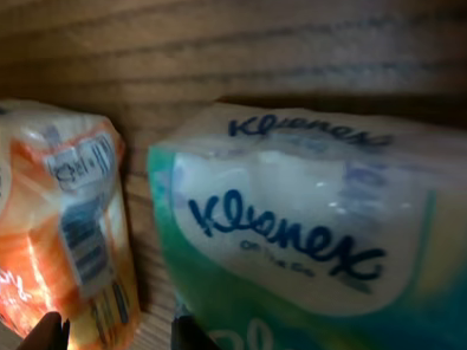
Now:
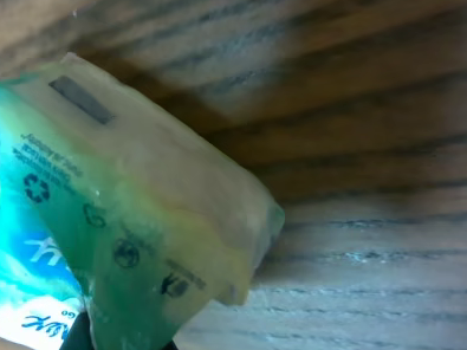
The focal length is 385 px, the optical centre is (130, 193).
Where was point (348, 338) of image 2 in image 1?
out of view
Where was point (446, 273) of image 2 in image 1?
out of view
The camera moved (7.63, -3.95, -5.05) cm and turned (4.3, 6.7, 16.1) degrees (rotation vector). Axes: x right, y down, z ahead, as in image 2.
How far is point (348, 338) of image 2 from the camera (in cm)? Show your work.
Match in image 1: out of view, so can't triangulate
Estimated depth ≈ 9.0 cm
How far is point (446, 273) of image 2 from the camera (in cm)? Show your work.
Match in image 1: out of view, so can't triangulate
Estimated depth ≈ 7.5 cm
